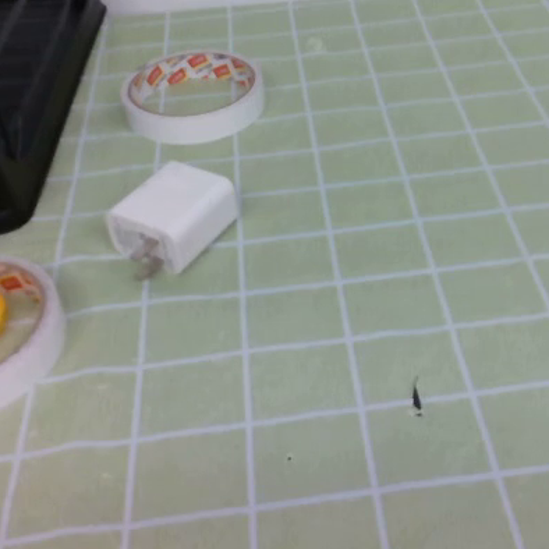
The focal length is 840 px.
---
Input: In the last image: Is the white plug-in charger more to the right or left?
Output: Left
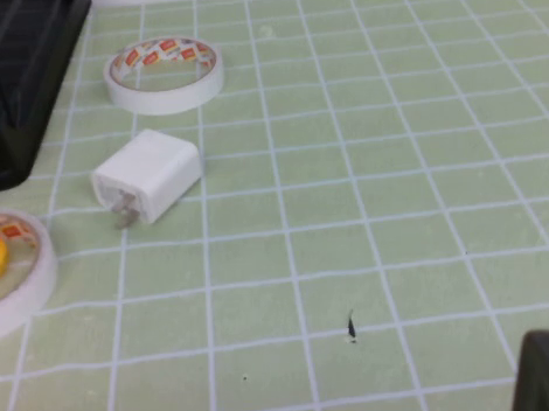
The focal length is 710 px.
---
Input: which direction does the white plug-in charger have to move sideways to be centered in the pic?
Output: Right
